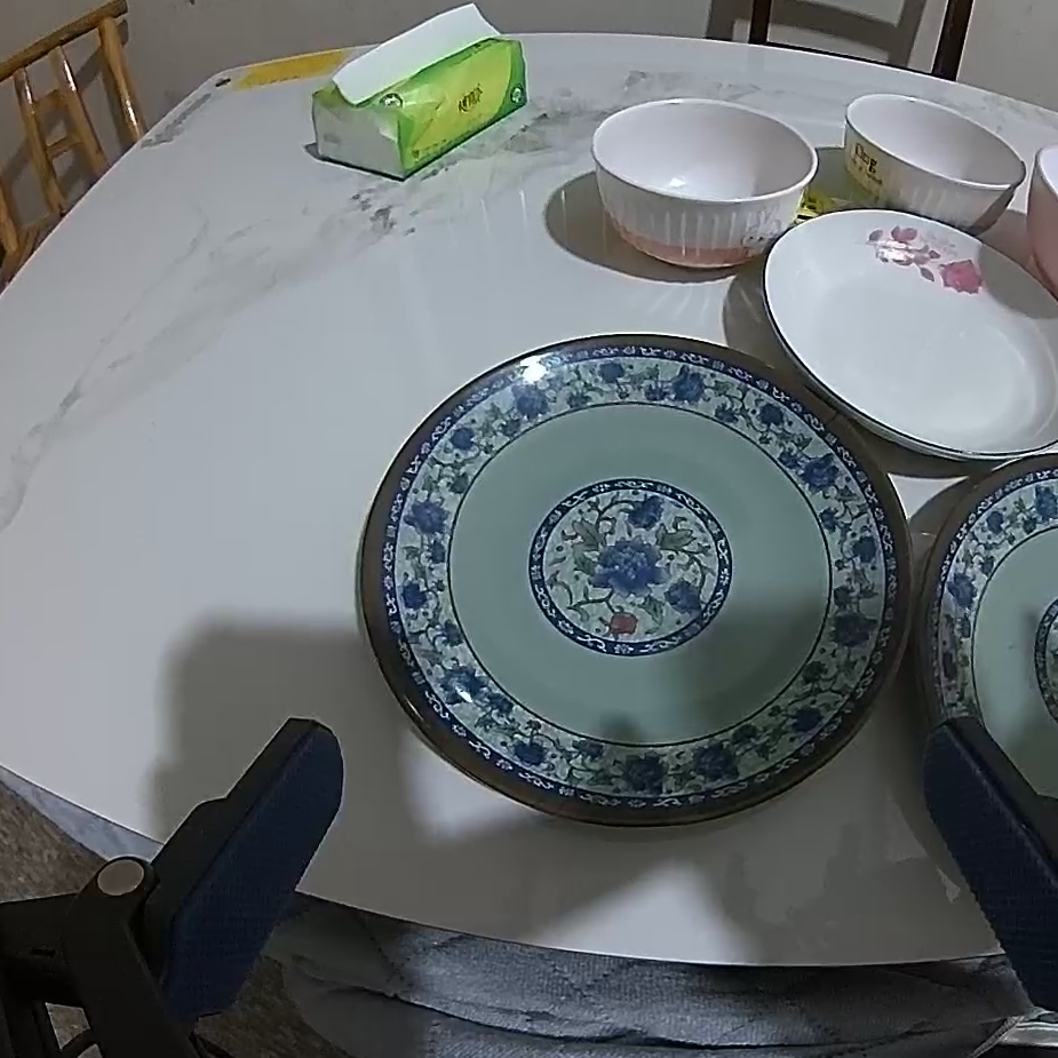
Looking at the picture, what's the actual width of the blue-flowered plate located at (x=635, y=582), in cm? 19.5 centimetres
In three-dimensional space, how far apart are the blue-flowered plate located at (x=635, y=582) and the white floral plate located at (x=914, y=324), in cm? 21.2 centimetres
